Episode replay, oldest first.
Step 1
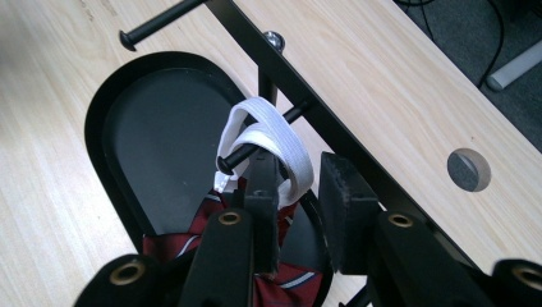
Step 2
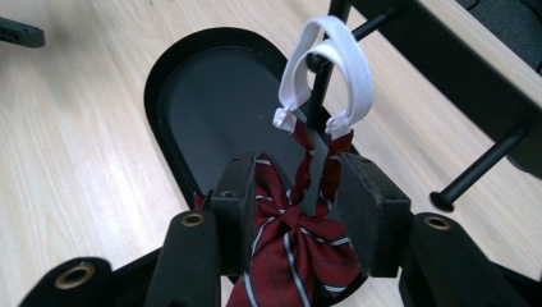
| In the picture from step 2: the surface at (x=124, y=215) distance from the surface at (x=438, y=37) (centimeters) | 28.6 |
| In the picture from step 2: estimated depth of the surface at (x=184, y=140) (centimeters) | 29.6 |
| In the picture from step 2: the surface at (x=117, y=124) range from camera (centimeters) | 30.6 |
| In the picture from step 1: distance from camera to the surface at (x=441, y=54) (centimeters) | 34.3 |
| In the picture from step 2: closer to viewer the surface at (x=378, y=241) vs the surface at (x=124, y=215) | surface at (x=378, y=241) |
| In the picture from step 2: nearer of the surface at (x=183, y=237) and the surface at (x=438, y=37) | surface at (x=183, y=237) |
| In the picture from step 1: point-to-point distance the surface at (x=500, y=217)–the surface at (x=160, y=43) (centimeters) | 42.2 |
